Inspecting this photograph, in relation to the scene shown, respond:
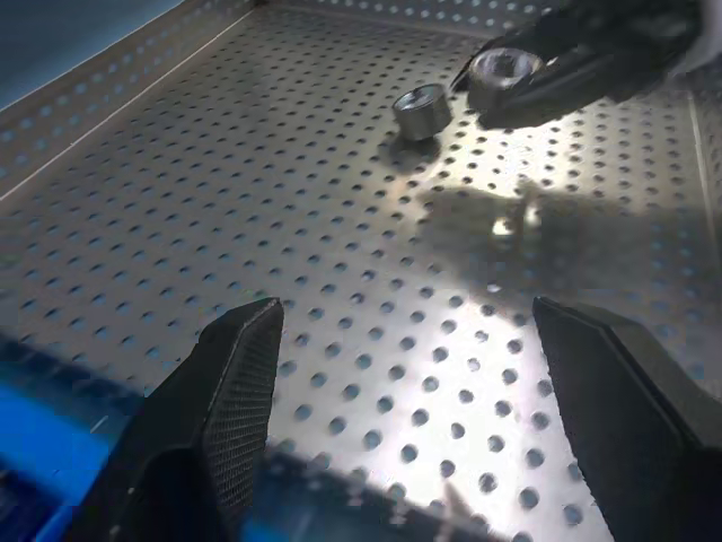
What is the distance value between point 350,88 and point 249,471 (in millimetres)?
324

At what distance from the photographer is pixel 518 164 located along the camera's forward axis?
0.283 metres

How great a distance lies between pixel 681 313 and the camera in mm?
207

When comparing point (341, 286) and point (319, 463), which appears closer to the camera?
point (319, 463)

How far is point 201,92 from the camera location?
34.9 cm

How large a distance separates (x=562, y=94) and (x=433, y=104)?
8.7 cm

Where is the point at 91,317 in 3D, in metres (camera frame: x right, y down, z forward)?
(-0.137, 0.022, 0.221)

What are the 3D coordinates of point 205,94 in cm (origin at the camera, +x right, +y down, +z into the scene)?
(-12.4, -14.3, 34.8)

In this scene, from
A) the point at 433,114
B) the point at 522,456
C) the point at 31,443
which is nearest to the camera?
the point at 31,443

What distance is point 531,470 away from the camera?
16.5cm

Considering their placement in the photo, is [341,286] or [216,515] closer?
[216,515]

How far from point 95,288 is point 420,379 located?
0.176m

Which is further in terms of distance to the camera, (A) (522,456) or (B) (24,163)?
(B) (24,163)

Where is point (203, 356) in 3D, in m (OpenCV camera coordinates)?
(-0.027, 0.014, 0.074)

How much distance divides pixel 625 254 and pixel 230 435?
232 mm

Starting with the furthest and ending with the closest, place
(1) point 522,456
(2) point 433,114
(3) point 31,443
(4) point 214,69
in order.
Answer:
(4) point 214,69, (2) point 433,114, (1) point 522,456, (3) point 31,443

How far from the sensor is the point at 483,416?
7.06 inches

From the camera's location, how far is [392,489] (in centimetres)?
16.2

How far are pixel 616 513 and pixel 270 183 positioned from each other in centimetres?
24.8

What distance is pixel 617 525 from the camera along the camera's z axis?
70 millimetres

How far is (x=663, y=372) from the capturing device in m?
0.067

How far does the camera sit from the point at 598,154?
0.290 meters

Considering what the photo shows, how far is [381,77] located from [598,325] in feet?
1.066
